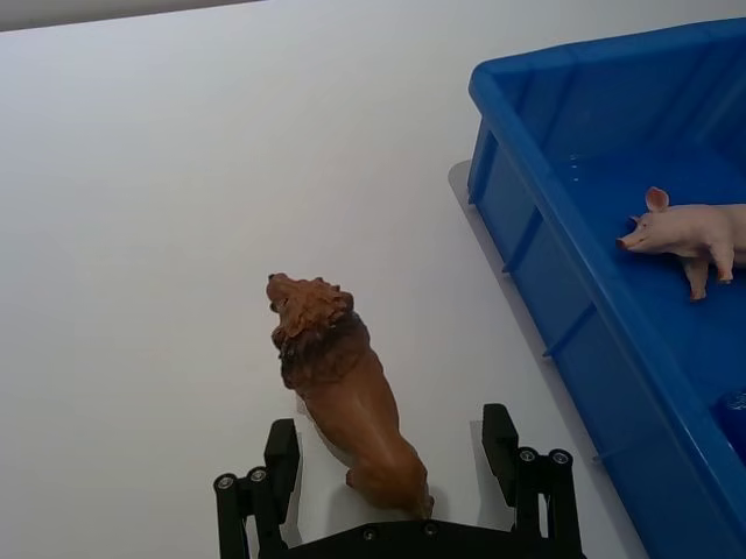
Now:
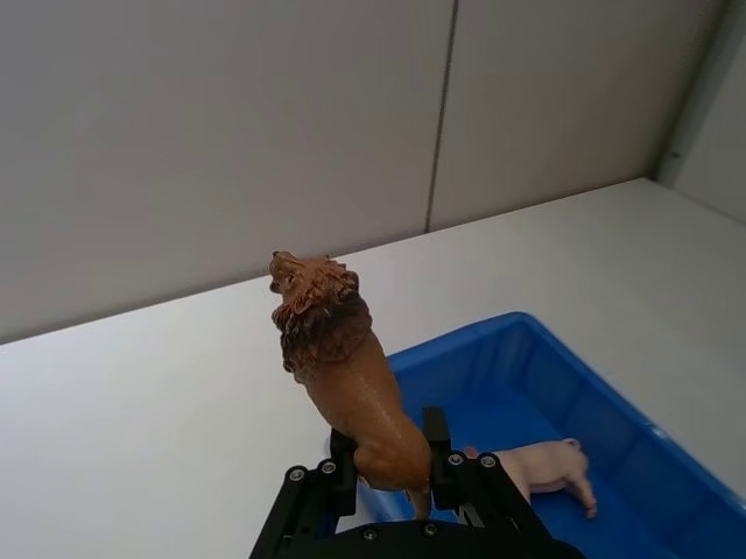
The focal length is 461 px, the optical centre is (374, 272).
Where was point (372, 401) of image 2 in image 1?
moved
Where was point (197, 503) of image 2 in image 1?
[293, 203]
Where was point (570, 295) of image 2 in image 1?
out of view
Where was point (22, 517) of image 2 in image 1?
[108, 183]
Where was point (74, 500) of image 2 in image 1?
[159, 177]
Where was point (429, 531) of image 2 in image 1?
on the gripper
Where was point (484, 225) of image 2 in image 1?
out of view
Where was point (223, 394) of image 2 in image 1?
[328, 102]
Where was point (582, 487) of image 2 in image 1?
out of view
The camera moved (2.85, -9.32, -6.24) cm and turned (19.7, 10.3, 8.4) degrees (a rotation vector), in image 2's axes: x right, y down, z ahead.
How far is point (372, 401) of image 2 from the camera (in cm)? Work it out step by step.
Same point in image 1: it moved, so can't triangulate
Depth by eye: about 15.5 cm
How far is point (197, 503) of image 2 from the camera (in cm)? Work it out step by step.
Same point in image 1: (293, 203)
Lens distortion: small
Without the rotation = (293, 203) rotated by (-19.7, -10.3, -8.4) degrees = (204, 384)
Shift in y = 384 - 503 = -119 px
Pixels from centre = 384 - 272 = 112 px
Depth = (focal length * move down - pixels from centre * move ahead) / shift = (461 * (-9.32) - 112 * (-6.24)) / (-119) = (-4296.52 - (-698.88)) / (-119) = -3597.64 / (-119) = 30.2 cm
